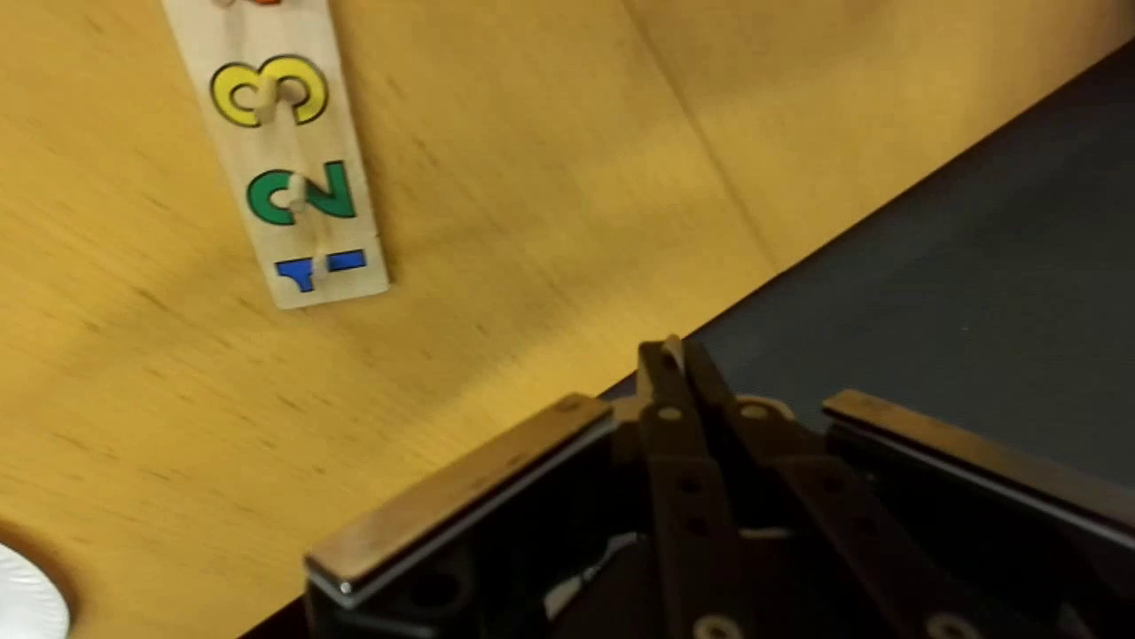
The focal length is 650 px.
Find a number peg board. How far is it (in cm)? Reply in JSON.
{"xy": [258, 43], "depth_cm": 23.9}
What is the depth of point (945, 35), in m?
0.32
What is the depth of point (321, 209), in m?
0.29
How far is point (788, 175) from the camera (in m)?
0.35
